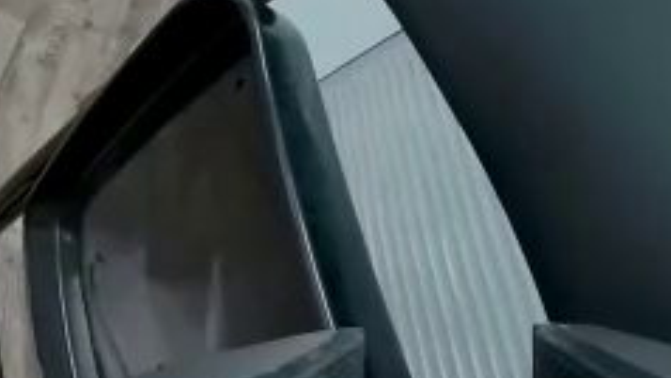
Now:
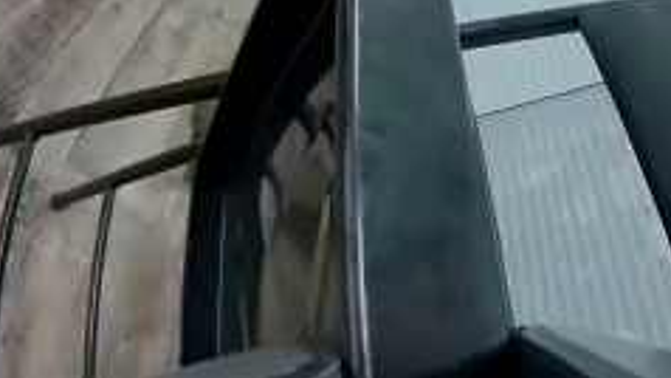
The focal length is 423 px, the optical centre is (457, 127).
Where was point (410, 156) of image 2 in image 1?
moved
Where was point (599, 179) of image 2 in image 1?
hidden
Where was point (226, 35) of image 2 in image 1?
[101, 44]
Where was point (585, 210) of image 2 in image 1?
hidden
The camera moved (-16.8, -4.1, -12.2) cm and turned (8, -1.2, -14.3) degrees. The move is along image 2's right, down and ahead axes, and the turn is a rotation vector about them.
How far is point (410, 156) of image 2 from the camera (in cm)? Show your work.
Match in image 1: it moved, so can't triangulate
Depth ≈ 11.5 cm
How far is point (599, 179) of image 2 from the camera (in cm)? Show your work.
Match in image 1: hidden, so can't triangulate
Depth ≈ 75.1 cm
